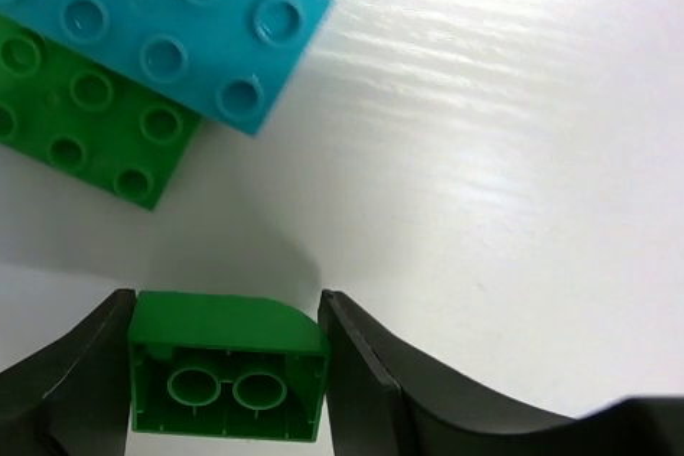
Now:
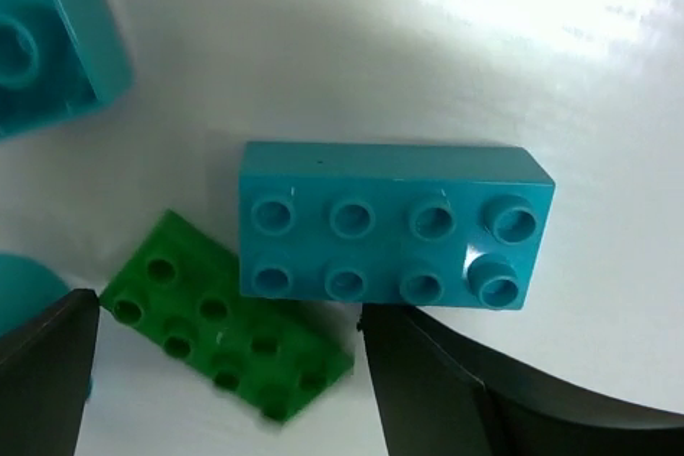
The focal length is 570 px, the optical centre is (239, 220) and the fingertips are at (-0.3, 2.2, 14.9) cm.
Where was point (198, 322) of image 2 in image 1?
[6, 76]
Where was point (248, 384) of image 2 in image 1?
[93, 154]
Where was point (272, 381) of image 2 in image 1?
[120, 143]
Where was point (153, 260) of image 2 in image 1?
out of view
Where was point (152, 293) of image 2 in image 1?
out of view
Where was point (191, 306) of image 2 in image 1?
out of view
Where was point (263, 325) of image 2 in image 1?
[84, 63]
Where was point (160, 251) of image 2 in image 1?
out of view
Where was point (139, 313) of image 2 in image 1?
out of view
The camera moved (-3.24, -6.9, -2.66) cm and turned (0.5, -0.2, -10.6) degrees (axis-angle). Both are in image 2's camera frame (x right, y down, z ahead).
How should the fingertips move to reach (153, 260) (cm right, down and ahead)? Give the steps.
In image 1: out of view, so can't triangulate
Depth by eye ≈ 13.8 cm
Right of the camera = (x − centre x) × depth / focal length = (153 − 239) × 13.8 / 570 = -2.1 cm
Down from the camera = (y − centre y) × depth / focal length = (260 − 220) × 13.8 / 570 = 1.0 cm
Offset = (right, down, depth) − fingertips = (-2.1, 1.0, 13.8) − (-0.3, 2.2, 14.9) = (-1.8, -1.2, -1.1) cm
Between the fingers? maybe
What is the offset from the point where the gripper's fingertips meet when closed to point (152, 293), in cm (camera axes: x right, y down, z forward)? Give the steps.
In image 1: out of view, so can't triangulate
Depth by eye ≈ 14.4 cm
Right of the camera = (x − centre x) × depth / focal length = (152 − 239) × 14.4 / 570 = -2.2 cm
Down from the camera = (y − centre y) × depth / focal length = (293 − 220) × 14.4 / 570 = 1.8 cm
Offset = (right, down, depth) − fingertips = (-2.2, 1.8, 14.4) − (-0.3, 2.2, 14.9) = (-1.9, -0.4, -0.5) cm
Between the fingers? yes
